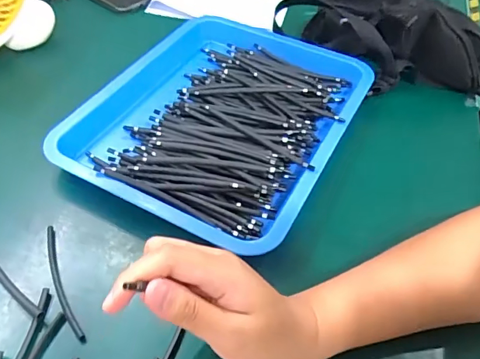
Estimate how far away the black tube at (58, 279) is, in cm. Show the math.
Endpoints: (48, 226), (82, 344)
Actual size ≈ 10.3 cm
Size in the image = √((82 - 48)² + (344 - 226)²) = 123 px
Focal length ≈ 450 px
Distance from the camera = focal length × actual size / size in the image = 450 × 10.3 / 123 = 37.7 cm
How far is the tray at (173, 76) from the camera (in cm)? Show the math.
Endpoints: (63, 119), (288, 233)
Actual size ≈ 29.1 cm
Size in the image = √((288 - 63)² + (233 - 119)²) = 252 px
Distance from the camera = focal length × actual size / size in the image = 450 × 29.1 / 252 = 52.0 cm
